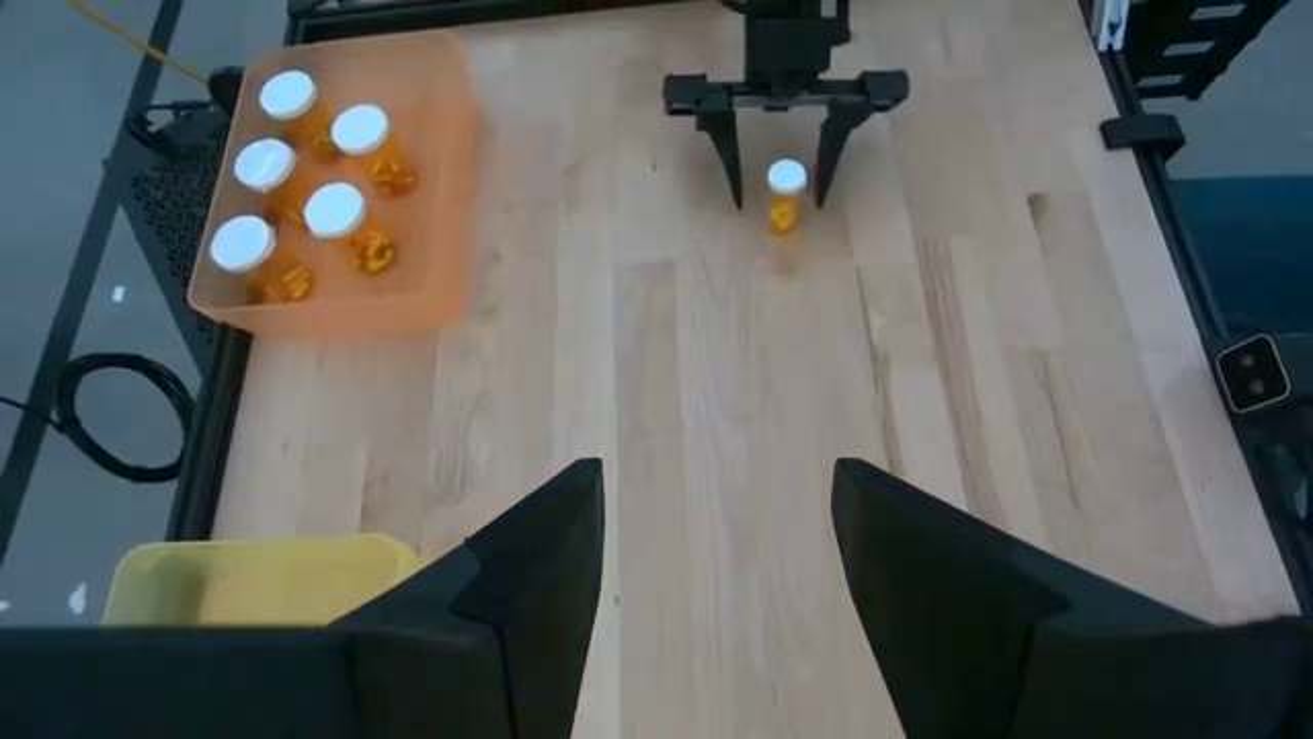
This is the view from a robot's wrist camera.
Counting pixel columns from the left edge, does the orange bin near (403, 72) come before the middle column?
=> yes
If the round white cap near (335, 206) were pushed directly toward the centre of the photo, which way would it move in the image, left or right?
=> right
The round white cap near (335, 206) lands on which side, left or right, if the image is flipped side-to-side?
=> right
